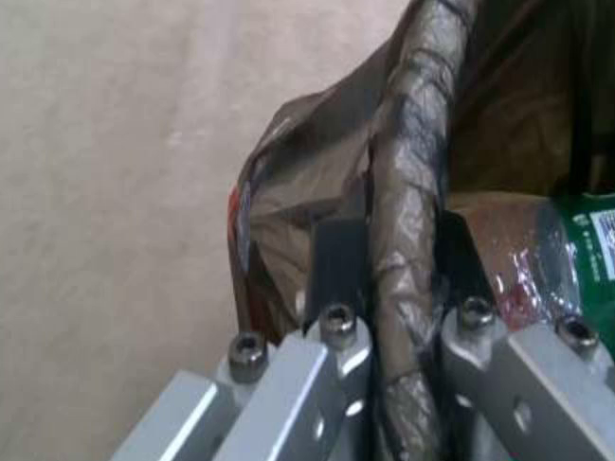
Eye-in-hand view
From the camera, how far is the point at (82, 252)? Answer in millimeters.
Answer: 497 mm from the camera.
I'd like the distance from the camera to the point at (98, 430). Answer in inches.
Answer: About 16.9 in from the camera.
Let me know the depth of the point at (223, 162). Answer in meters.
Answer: Close to 0.557 m.
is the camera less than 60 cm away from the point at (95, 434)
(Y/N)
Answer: Y
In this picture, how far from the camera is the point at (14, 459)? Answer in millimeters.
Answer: 417 mm.
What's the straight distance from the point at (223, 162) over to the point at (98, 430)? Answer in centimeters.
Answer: That's roughly 24.7 cm.
